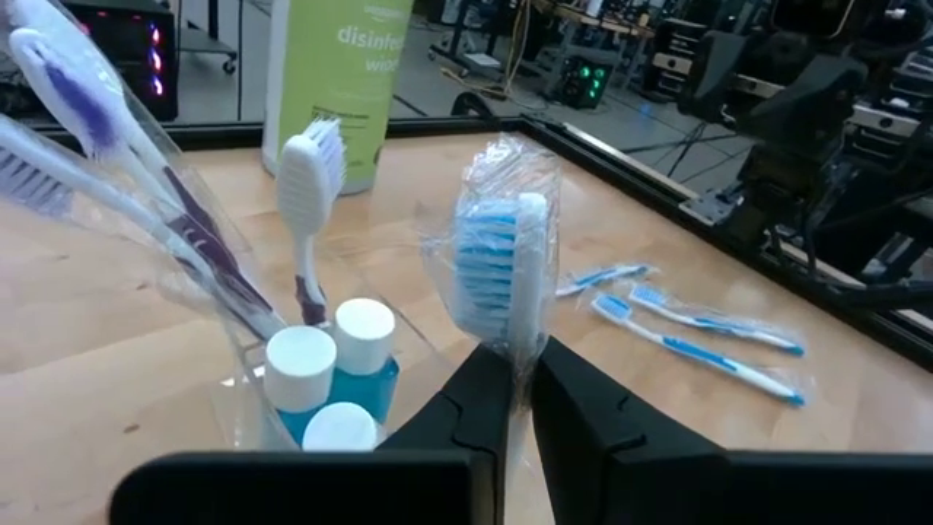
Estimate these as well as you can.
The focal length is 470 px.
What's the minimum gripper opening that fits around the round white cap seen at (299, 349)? 2.0 centimeters
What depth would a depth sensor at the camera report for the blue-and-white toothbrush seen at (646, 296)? 44.6 centimeters
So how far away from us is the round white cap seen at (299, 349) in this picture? 15.5 centimeters
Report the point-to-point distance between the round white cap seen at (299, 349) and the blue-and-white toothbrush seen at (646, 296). 36.7 centimeters
